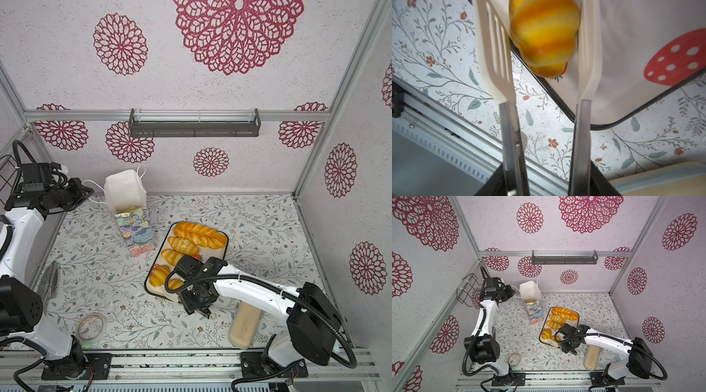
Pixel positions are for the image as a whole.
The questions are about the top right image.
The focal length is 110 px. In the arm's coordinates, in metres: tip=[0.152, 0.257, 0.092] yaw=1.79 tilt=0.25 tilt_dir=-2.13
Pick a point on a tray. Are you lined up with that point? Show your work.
Tray: at (621, 59)
Going straight down, the gripper lands at: (557, 115)
Gap right in the image ≈ 0.075 m
Gap up in the image ≈ 0.078 m
Image right, in the arm's axes = (cos(yaw), sin(yaw)) = (cos(1.79), sin(1.79)) = (-0.217, 0.976)
Image up, in the arm's axes = (-sin(yaw), cos(yaw)) = (-0.976, -0.217)
Move = gap right × image right + gap up × image up = 0.075 × (-0.217, 0.976) + 0.078 × (-0.976, -0.217) = (-0.092, 0.056) m
Goal = tip + move = (0.152, 0.257) + (-0.092, 0.056) = (0.060, 0.313) m
Length of the move = √((-0.092)² + 0.056²) = 0.108 m
Lined up (within 0.02 m)? 0.108 ≥ 0.02, so no
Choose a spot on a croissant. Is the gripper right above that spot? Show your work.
Croissant: at (543, 37)
Going straight down, the gripper lands at: (557, 115)
Gap right in the image ≈ -0.007 m
Gap up in the image ≈ 0.093 m
Image right, in the arm's axes = (cos(yaw), sin(yaw)) = (cos(1.79), sin(1.79)) = (-0.217, 0.976)
Image up, in the arm's axes = (-sin(yaw), cos(yaw)) = (-0.976, -0.217)
Move = gap right × image right + gap up × image up = -0.007 × (-0.217, 0.976) + 0.093 × (-0.976, -0.217) = (-0.089, -0.027) m
Goal = tip + move = (0.152, 0.257) + (-0.089, -0.027) = (0.063, 0.230) m
Length of the move = √((-0.089)² + (-0.027)²) = 0.093 m
Lined up (within 0.02 m)? 0.093 ≥ 0.02, so no
